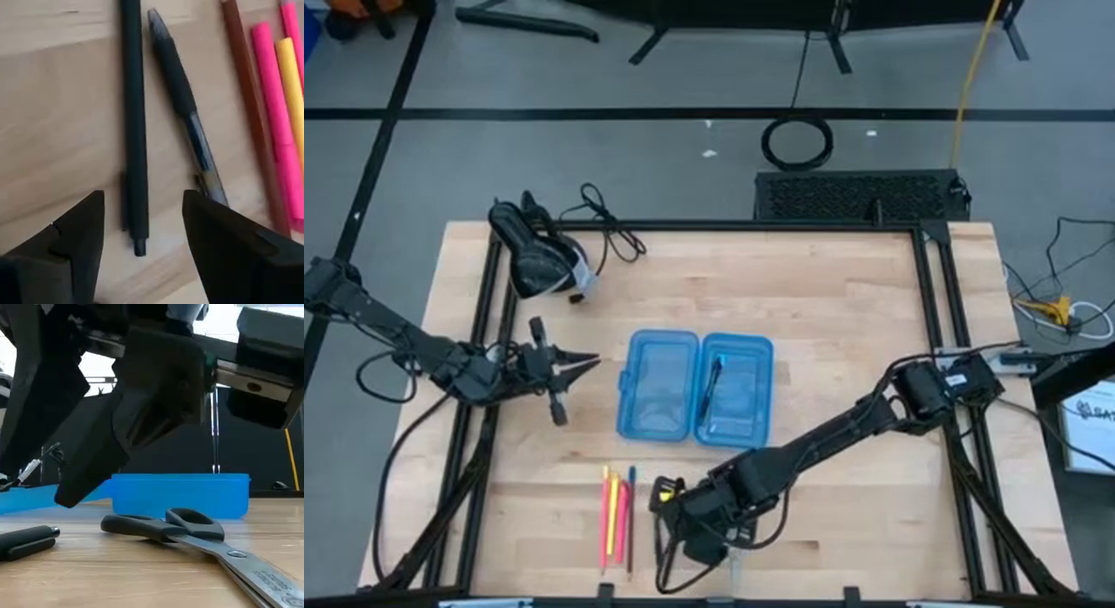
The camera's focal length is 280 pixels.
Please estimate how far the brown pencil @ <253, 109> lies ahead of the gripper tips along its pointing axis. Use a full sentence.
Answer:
Along the gripper's pointing direction, the brown pencil @ <253, 109> lies ahead of the fingertips by 5.4 centimetres.
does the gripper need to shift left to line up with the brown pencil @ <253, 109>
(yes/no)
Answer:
No
